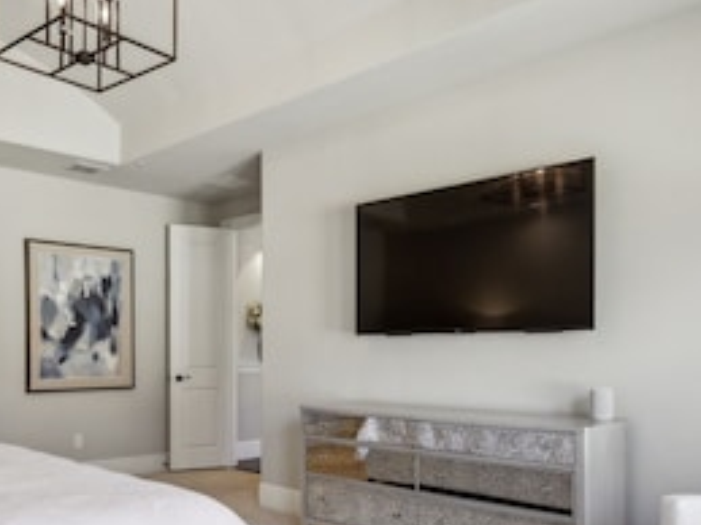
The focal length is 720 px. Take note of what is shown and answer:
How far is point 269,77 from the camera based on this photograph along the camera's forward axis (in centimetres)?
430

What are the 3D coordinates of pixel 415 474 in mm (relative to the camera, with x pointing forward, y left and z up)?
(3617, -309, -1083)

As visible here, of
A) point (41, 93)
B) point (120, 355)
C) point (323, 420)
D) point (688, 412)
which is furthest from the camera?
point (120, 355)

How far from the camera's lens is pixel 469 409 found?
3876 mm

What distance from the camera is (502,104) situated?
404 cm

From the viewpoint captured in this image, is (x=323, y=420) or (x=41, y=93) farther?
(x=41, y=93)

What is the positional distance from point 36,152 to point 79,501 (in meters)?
3.66

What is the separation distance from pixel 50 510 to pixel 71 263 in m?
4.12

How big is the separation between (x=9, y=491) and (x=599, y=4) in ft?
9.94

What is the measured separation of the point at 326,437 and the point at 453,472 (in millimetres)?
777

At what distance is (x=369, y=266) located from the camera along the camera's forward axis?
4393 mm

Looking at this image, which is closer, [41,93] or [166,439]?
[41,93]

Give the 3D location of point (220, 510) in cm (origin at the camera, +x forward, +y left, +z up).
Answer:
(202, 39, -73)

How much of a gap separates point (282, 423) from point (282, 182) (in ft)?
5.33

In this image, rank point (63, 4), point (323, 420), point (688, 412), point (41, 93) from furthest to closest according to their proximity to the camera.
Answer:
point (41, 93)
point (323, 420)
point (688, 412)
point (63, 4)

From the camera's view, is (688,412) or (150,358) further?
(150,358)

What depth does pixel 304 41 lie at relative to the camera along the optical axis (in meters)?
4.11

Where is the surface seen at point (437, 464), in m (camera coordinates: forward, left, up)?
(3.57, -0.41, -1.01)

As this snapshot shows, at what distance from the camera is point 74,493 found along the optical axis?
6.42ft

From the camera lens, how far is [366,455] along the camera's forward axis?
3.80 metres

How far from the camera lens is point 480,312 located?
3.91 meters

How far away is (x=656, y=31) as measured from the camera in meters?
3.63

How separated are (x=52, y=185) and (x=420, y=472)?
12.1ft
